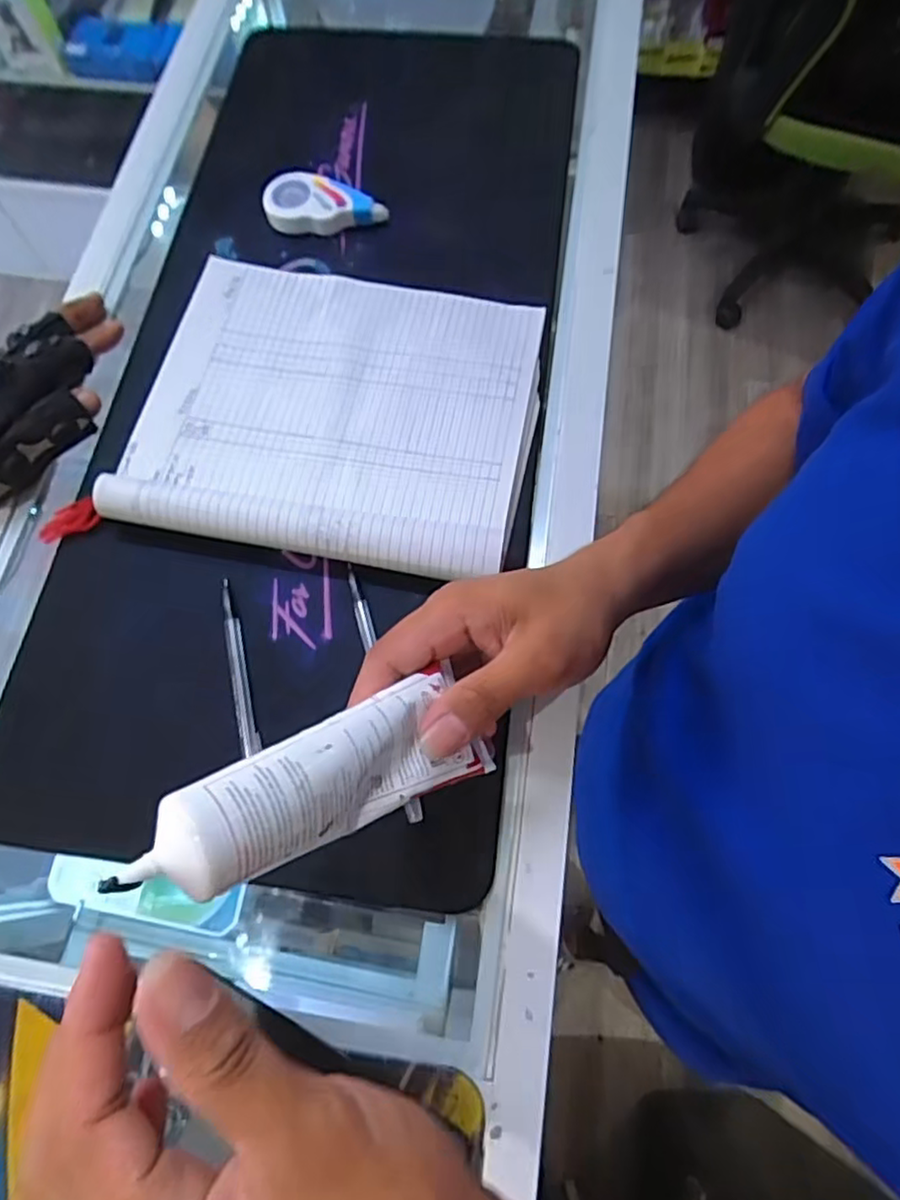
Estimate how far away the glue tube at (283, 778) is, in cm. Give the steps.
Edge pixels: (98, 888), (418, 740)
True span ≈ 13.8 cm
Span in pixels = sqrt((418 - 98)^2 + (888 - 740)^2) = 353 px
Focal length ≈ 660 px
Depth = focal length * true span / span in pixels = 660 * 13.8 / 353 = 25.8 cm
